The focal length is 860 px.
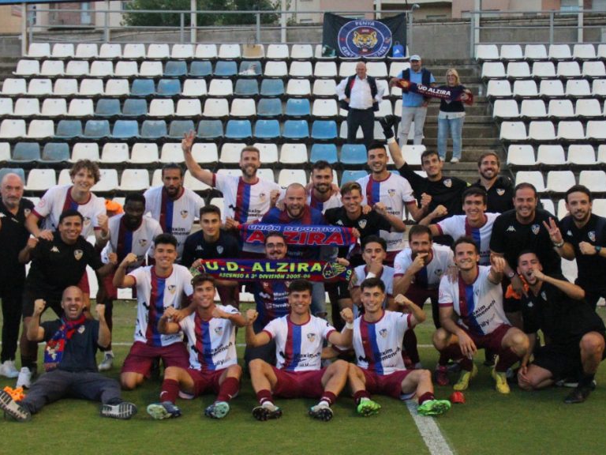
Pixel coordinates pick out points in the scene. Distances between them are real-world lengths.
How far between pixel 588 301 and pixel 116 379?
4.39 metres

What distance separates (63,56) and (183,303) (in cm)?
1329

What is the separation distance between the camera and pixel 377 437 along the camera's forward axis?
6.20 metres

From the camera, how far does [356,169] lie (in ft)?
49.6

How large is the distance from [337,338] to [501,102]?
10940 millimetres

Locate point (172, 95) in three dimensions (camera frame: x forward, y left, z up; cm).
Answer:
(1776, 270, 271)

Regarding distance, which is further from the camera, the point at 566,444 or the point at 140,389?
the point at 140,389

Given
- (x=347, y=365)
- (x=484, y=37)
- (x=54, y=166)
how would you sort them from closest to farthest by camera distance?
(x=347, y=365) → (x=54, y=166) → (x=484, y=37)

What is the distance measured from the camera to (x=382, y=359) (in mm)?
7427

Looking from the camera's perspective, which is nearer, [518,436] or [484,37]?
[518,436]

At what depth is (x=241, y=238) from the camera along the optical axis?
8.55 m

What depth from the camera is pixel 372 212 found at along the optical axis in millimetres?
8595

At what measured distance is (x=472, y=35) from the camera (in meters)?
19.7

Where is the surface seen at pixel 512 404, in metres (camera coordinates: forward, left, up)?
(7.17, -1.74, -1.48)

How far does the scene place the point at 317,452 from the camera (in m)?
5.82

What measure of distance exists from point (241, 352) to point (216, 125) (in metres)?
7.78

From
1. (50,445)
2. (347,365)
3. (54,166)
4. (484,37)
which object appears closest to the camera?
(50,445)

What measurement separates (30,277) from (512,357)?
4.47m

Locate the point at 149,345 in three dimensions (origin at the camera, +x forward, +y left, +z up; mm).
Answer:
(7751, 1383, -1063)

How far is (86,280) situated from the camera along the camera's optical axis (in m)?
8.18

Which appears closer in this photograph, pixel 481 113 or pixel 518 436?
pixel 518 436

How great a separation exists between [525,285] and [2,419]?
454 centimetres

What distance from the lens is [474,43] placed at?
19.7m
